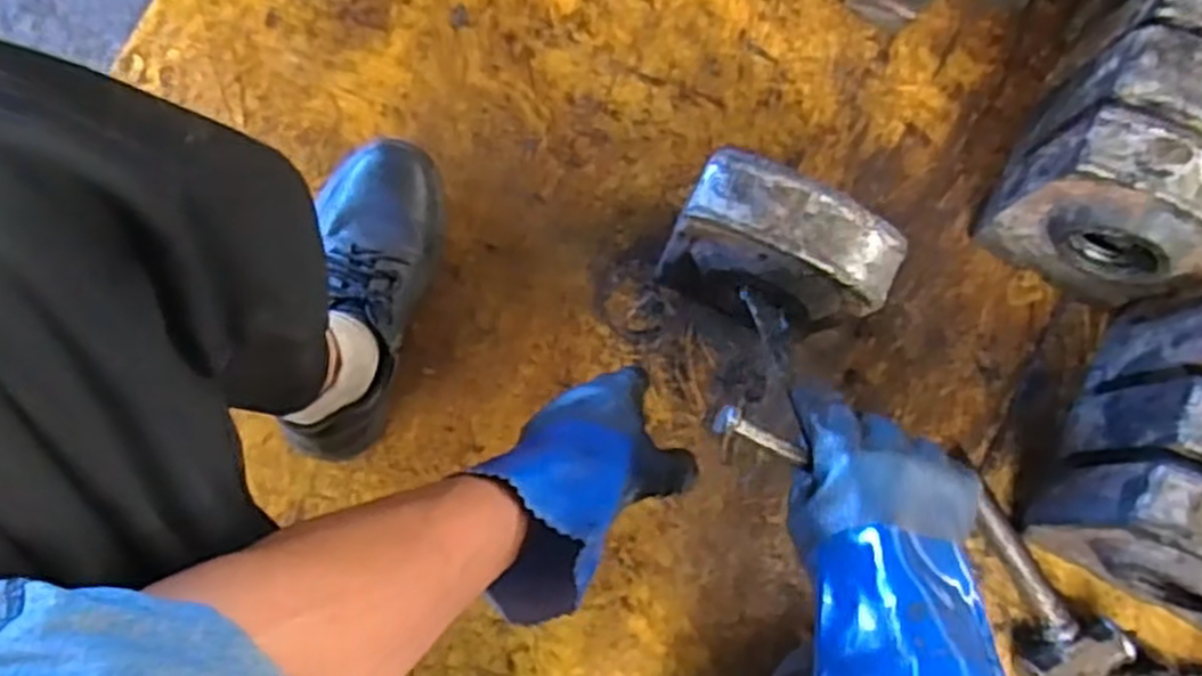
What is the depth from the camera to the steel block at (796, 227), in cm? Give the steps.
Opposite edges: (682, 205), (885, 300)
Physical span across the view ≈ 18.7 cm
Apparent span = √((885 − 682)² + (300 − 205)²) = 224 px
Focal length ≈ 880 px
Depth = focal length × physical span ÷ apparent span = 880 × 18.7 ÷ 224 = 73.5 cm
